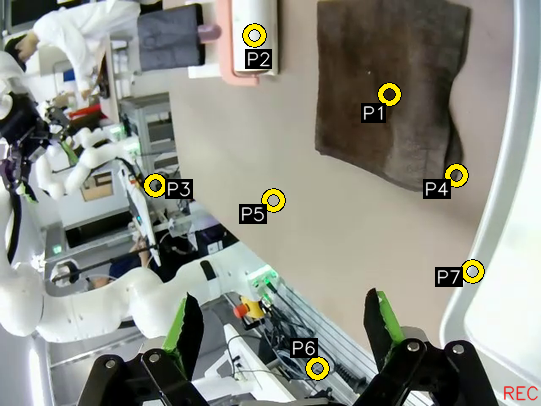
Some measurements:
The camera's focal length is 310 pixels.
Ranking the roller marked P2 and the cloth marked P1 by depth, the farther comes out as the roller.
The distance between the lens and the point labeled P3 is 2038 mm.
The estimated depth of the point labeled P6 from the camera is 784 mm.
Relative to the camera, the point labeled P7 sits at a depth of 204 mm.
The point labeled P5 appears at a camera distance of 472 mm.
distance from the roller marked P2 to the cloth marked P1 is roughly 173 mm
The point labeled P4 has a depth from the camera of 218 mm.
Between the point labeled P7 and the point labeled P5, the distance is 316 mm.
